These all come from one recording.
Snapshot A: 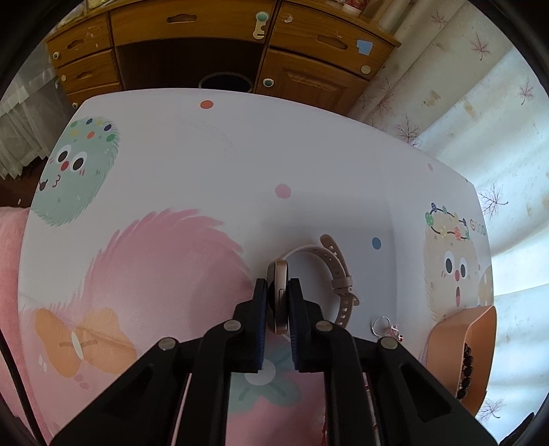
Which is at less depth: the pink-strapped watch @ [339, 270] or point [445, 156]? Going with the pink-strapped watch @ [339, 270].
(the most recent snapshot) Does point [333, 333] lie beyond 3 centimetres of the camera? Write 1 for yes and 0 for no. 1
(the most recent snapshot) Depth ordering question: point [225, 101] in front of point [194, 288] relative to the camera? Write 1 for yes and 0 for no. 0
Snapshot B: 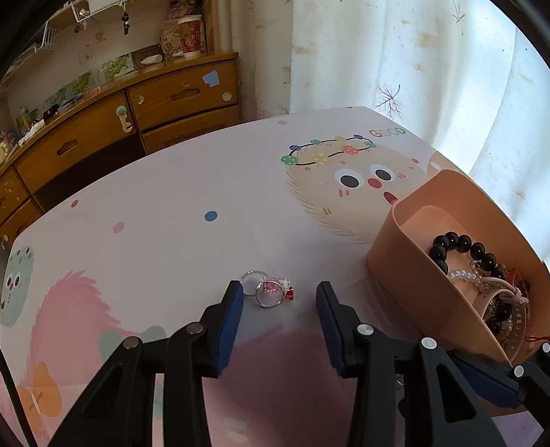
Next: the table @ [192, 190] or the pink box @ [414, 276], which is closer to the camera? The pink box is closest.
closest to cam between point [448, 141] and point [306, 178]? That's point [306, 178].
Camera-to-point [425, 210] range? About 17.2 centimetres from the camera.
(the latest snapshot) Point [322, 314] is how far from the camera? It's roughly 9.4 centimetres from the lens.
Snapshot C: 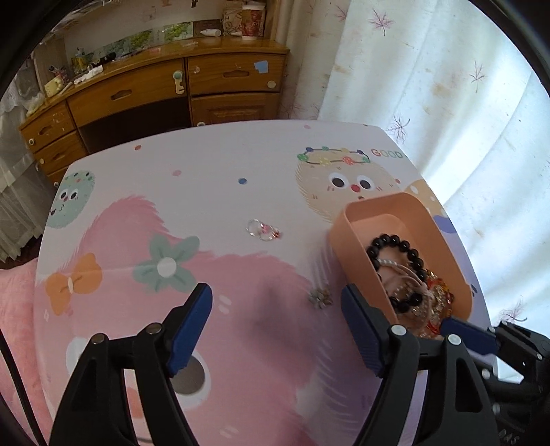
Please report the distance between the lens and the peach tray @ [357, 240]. Maybe 17.7 centimetres.
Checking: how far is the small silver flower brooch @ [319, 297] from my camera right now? The camera is 19.5 centimetres from the small silver flower brooch @ [319, 297].
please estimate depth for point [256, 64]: It's roughly 54.7 centimetres from the lens.
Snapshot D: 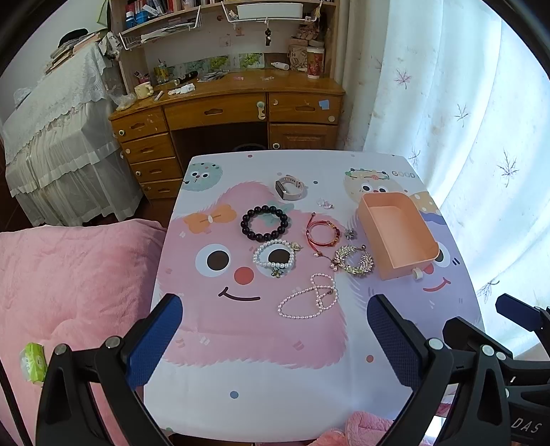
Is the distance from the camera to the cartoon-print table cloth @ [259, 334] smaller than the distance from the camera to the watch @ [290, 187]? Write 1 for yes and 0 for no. 1
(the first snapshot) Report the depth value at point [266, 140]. 16.9 centimetres or so.
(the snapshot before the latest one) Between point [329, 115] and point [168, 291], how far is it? Roughly 49.7 centimetres.
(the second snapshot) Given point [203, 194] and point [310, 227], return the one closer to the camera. Point [310, 227], I think.
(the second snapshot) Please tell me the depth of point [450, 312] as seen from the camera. Close to 8.2 centimetres.
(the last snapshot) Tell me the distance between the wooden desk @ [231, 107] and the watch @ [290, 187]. Somewhere around 63.1 centimetres.
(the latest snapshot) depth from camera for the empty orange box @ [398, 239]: 41.1 centimetres or so.
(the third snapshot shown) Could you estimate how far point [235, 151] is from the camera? Point [235, 151] sits about 28.7 centimetres away.
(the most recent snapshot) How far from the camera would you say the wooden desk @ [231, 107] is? The wooden desk @ [231, 107] sits about 88.7 centimetres away.
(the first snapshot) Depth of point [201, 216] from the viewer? 13.9 centimetres from the camera.
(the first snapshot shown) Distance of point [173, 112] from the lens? The depth is 15.7 centimetres.
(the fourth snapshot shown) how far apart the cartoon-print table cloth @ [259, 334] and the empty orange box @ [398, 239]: Close to 33.3 centimetres.
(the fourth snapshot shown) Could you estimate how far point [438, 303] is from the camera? Its depth is about 31.8 centimetres.
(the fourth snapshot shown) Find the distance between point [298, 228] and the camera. The camera is 43.4 centimetres from point [298, 228].
